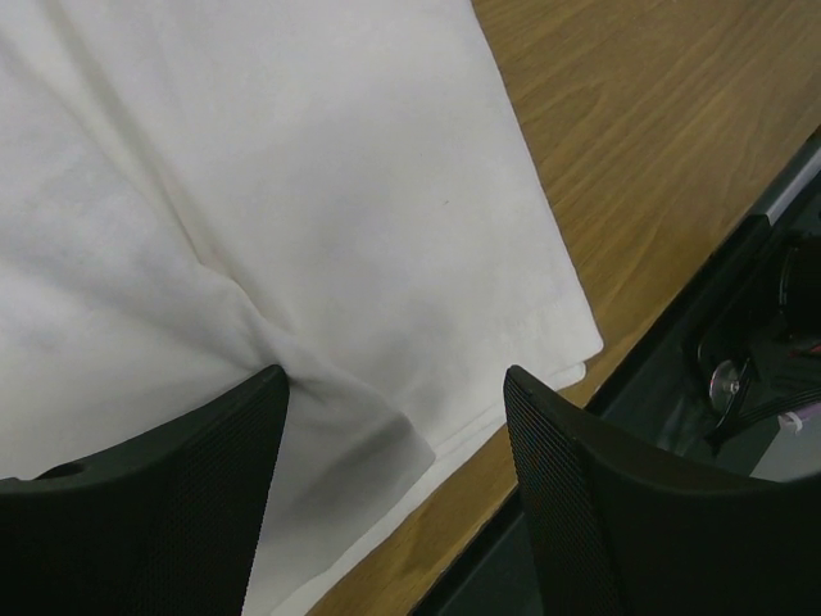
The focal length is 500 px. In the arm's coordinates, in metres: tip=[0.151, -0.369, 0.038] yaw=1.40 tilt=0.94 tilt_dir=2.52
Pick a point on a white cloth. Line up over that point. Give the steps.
White cloth: pixel (249, 185)
Where the gripper would land: (360, 366)
Gap right in the image ≈ -0.035 m
Gap up in the image ≈ 0.057 m
Image right, in the arm's axes = (cos(yaw), sin(yaw)) = (cos(1.40), sin(1.40)) = (0.170, 0.985)
Image up, in the arm's axes = (-sin(yaw), cos(yaw)) = (-0.985, 0.170)
Move = gap right * image right + gap up * image up = -0.035 * (0.170, 0.985) + 0.057 * (-0.985, 0.170) = (-0.062, -0.025) m
Target = tip + move = (0.151, -0.369) + (-0.062, -0.025) = (0.089, -0.394) m
Distance to move = sqrt((-0.062)^2 + (-0.025)^2) = 0.067 m
Lined up before moving (within 0.02 m)? 0.067 >= 0.02, so no
